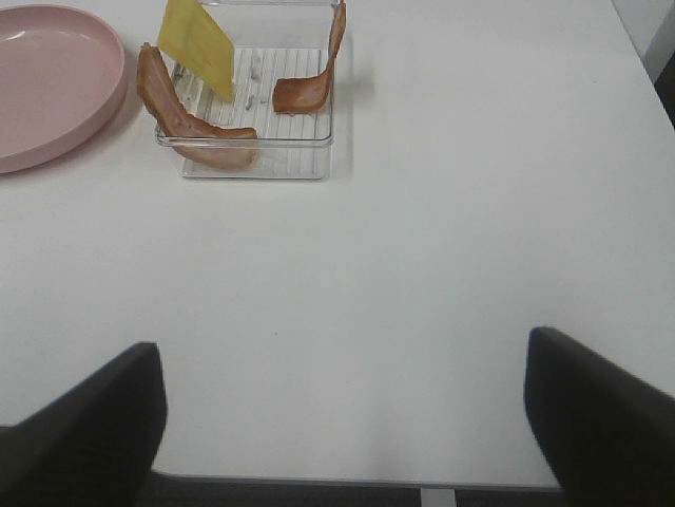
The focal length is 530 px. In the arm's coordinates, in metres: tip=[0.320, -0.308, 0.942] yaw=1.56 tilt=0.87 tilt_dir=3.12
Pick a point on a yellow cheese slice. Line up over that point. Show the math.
Yellow cheese slice: pixel (193, 39)
Where the gripper would land: (326, 465)
Gap right in the picture ~ -0.114 m
Gap up in the picture ~ 0.335 m
Picture right, in the arm's axes = (cos(yaw), sin(yaw)) = (cos(1.56), sin(1.56)) = (0.011, 1.000)
Picture up, in the arm's axes = (-sin(yaw), cos(yaw)) = (-1.000, 0.011)
Move = gap right * picture right + gap up * picture up = -0.114 * (0.011, 1.000) + 0.335 * (-1.000, 0.011) = (-0.336, -0.110) m
Target = tip + move = (0.320, -0.308) + (-0.336, -0.110) = (-0.016, -0.418) m
Length of the move = sqrt((-0.336)**2 + (-0.110)**2) = 0.354 m
Lined up before moving (within 0.02 m)? 0.354 >= 0.02, so no
